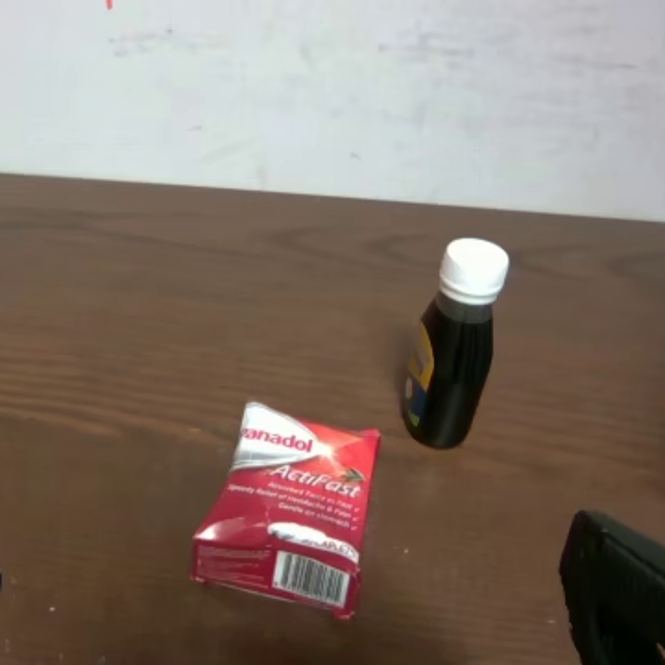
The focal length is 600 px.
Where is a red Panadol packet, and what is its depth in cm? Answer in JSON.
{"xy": [279, 536], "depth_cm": 24.1}
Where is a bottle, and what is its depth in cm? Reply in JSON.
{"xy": [451, 353], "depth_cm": 29.0}
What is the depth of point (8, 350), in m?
0.387
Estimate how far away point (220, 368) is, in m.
0.380
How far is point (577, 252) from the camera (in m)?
0.520
